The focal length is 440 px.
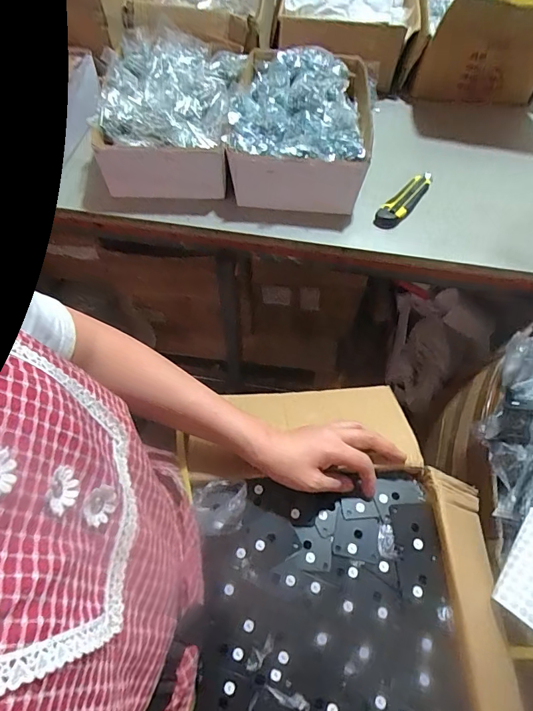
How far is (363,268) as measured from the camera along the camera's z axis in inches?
30.91

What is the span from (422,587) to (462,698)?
10.4 centimetres

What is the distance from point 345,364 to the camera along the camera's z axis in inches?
50.08

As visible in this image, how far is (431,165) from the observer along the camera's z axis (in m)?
0.861

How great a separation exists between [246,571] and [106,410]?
10.90 inches

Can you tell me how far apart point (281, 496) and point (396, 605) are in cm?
16.9

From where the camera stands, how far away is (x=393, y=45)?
887 mm

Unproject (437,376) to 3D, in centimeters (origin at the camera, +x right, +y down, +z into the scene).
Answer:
(43.3, 5.3, 112.1)

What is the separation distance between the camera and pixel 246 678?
17.97 inches

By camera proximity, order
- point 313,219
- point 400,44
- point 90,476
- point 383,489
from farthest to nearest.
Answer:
point 400,44, point 313,219, point 383,489, point 90,476

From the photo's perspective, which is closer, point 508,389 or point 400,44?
point 508,389

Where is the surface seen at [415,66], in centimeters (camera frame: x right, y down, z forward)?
(31.3, -60.6, 93.0)

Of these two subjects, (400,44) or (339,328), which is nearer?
(400,44)

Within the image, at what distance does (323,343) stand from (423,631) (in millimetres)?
896

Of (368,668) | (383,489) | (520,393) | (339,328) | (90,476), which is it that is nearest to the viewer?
(90,476)

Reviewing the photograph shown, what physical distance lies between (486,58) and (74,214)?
79.8cm

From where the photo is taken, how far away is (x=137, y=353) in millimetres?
484

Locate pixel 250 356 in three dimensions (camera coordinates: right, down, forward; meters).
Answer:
(-0.049, 0.003, 1.347)

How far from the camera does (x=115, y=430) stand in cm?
33.9

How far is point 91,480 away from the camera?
0.290 meters

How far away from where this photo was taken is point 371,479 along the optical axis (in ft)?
1.709

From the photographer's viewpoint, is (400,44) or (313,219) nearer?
(313,219)

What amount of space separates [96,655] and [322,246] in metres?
0.638
